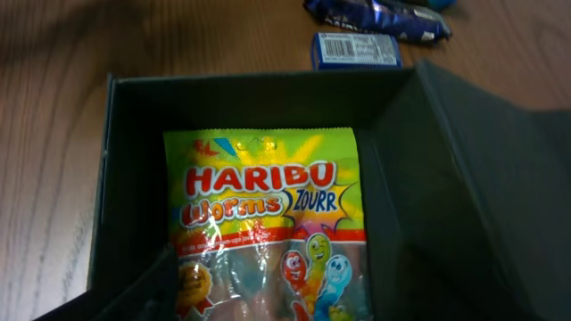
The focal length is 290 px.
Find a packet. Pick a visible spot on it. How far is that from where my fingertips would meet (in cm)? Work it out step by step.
Where the fingertips would meet: pixel (282, 265), depth ≈ 9.5 cm
Packet: pixel (266, 228), depth ≈ 19.0 cm
Forward = object depth − fingertip depth = 19.0 − 9.5 = 9.5 cm
Right of the fingertips ≈ -1.1 cm
Down from the fingertips ≈ 1.1 cm
Distance = √(forward² + right² + down²) = √(9.5² + (-1.1)² + 1.1²) = 9.6 cm
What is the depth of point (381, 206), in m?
0.21
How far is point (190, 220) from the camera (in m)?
0.19
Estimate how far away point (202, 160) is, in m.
0.20
